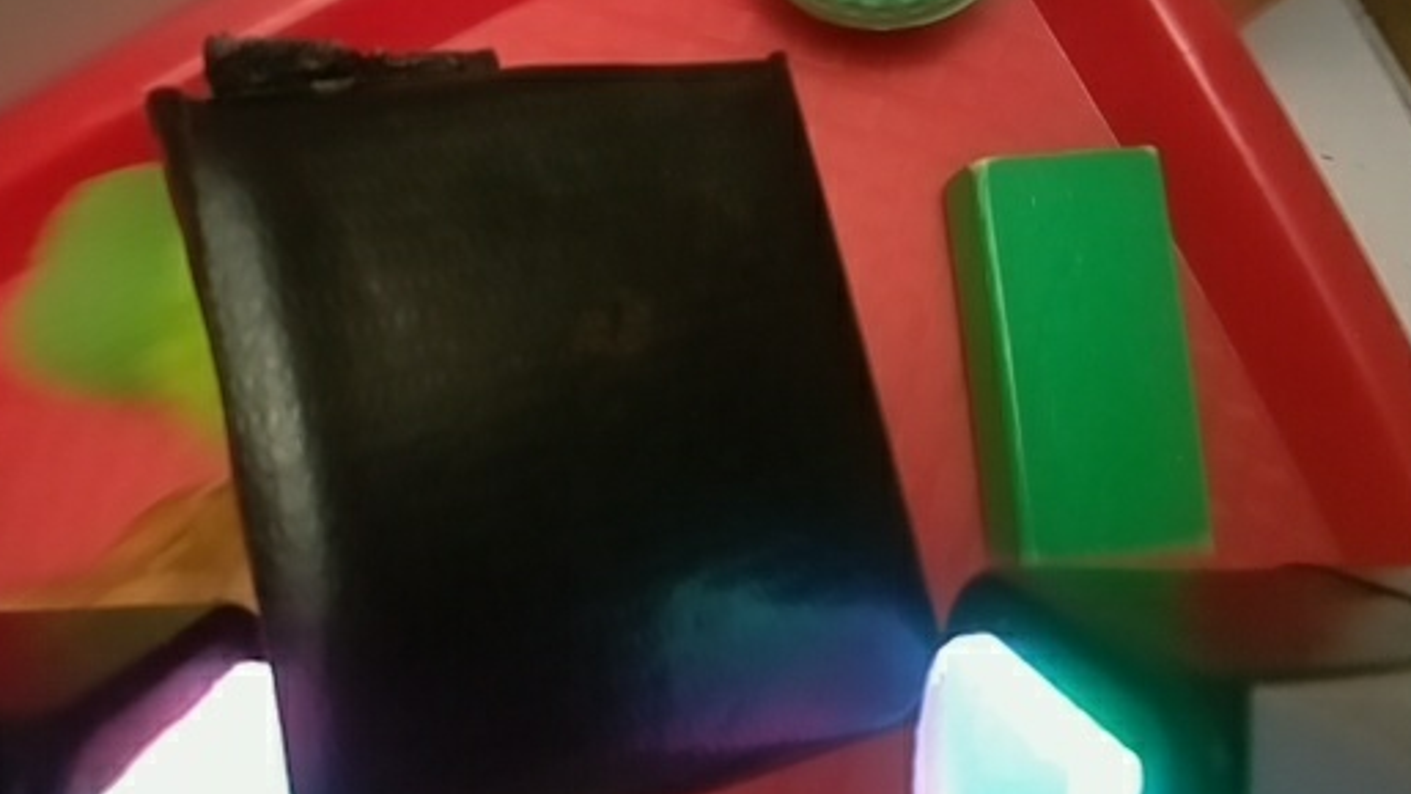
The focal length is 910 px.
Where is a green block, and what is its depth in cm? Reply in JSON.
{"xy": [1071, 317], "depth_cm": 13.3}
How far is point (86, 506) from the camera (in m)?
0.15
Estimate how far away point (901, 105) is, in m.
0.15
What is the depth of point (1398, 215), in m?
0.15
